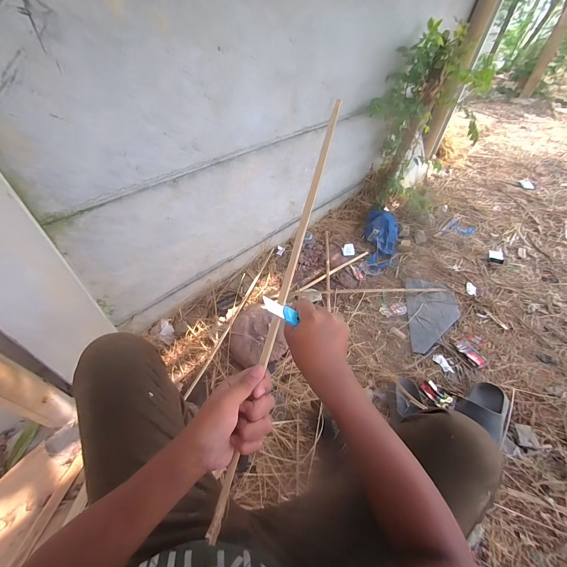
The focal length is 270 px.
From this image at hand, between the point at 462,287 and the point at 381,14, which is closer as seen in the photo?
the point at 381,14

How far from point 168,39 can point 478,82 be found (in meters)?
1.335

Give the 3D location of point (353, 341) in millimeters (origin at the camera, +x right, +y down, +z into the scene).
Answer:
(267, 223, 1027)

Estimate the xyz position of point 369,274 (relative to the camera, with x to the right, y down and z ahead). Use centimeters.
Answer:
(41.0, -4.2, 128.1)

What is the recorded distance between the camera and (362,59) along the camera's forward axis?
1041mm

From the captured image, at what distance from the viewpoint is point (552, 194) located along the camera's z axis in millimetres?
1646

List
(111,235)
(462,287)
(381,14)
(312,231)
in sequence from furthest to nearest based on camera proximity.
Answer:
1. (312,231)
2. (462,287)
3. (381,14)
4. (111,235)

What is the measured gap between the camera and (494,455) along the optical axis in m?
0.362

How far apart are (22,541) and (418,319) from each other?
54.91 inches

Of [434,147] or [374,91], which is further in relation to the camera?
[434,147]

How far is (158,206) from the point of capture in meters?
0.799

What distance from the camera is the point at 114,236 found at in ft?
2.504

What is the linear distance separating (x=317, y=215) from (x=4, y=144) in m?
1.209

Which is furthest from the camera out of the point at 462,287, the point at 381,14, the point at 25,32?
the point at 462,287

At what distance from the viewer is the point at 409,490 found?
0.303 m

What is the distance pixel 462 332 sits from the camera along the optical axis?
3.408 feet

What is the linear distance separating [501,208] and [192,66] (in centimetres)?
178.1

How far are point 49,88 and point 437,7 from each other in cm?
151.1

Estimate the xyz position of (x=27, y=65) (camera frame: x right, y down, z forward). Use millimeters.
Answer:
(-455, -387, 479)

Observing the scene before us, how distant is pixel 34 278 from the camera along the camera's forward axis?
597mm

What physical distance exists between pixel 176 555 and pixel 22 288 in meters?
0.607

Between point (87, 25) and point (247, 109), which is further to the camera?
point (247, 109)

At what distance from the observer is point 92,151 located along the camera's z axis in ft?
2.001
